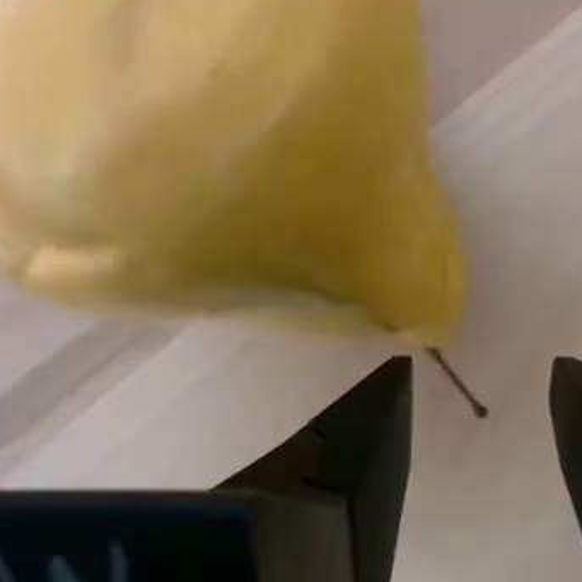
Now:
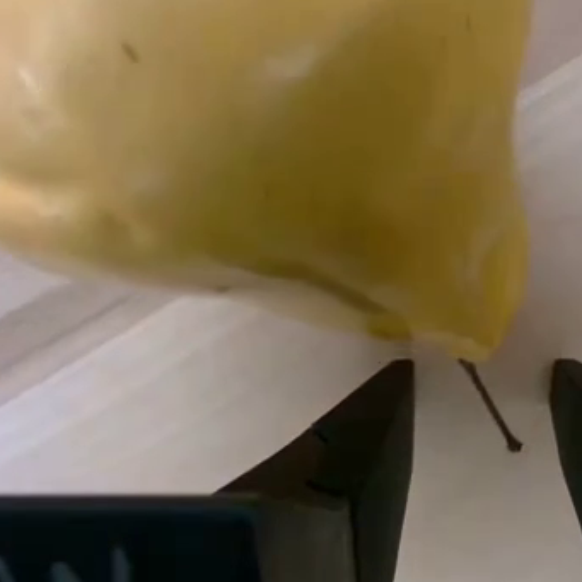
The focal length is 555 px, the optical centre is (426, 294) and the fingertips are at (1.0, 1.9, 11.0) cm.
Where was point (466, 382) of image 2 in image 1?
[434, 365]
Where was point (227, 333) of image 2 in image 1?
[230, 355]
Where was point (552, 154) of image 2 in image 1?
[477, 166]
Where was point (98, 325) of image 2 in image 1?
[118, 363]
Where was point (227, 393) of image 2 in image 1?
[232, 412]
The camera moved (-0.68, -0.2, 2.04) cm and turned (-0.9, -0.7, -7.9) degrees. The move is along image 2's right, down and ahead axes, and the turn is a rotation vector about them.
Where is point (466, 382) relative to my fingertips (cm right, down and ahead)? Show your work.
In image 1: (434, 365)
Lens distortion: small
Corrected for the turn = (434, 365) rotated by (0.9, 0.7, 7.9) degrees = (432, 357)
Parallax in x = 432 - 466 = -34 px
Pixels from centre = 432 - 426 = 6 px
Depth = (focal length * move right - pixels from centre * move ahead) / parallax = (555 * (-0.68) - 6 * 2.04) / (-34) = (-377.4 - 12.24) / (-34) = -389.64 / (-34) = 11.5 cm
Right of the camera = (x - centre x) * depth / focal length = (466 - 426) * 11.5 / 555 = 0.8 cm
Down from the camera = (y - centre y) * depth / focal length = (382 - 294) * 11.5 / 555 = 1.8 cm
From the fingertips = (right, down, depth) - fingertips = (0.8, 1.8, 11.5) - (1.0, 1.9, 11.0) = (-0.2, -0.1, 0.5) cm
Would closing now pinch that exact spot? yes
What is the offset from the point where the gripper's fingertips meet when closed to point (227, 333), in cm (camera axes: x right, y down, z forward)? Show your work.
In image 1: (230, 355)
Lens distortion: small
Corrected for the turn = (230, 355) rotated by (0.9, 0.7, 7.9) degrees = (232, 319)
Parallax in y = 319 - 333 = -14 px
Pixels from centre = 319 - 294 = 25 px
Depth = (focal length * move down - pixels from centre * move ahead) / parallax = (555 * (-0.2) - 25 * 2.04) / (-14) = (-111 - 51) / (-14) = -162 / (-14) = 11.6 cm
Right of the camera = (x - centre x) * depth / focal length = (227 - 426) * 11.6 / 555 = -4.2 cm
Down from the camera = (y - centre y) * depth / focal length = (333 - 294) * 11.6 / 555 = 0.8 cm
From the fingertips = (right, down, depth) - fingertips = (-4.2, 0.8, 11.6) - (1.0, 1.9, 11.0) = (-5.2, -1.1, 0.6) cm
Would closing now pinch that exact spot? no
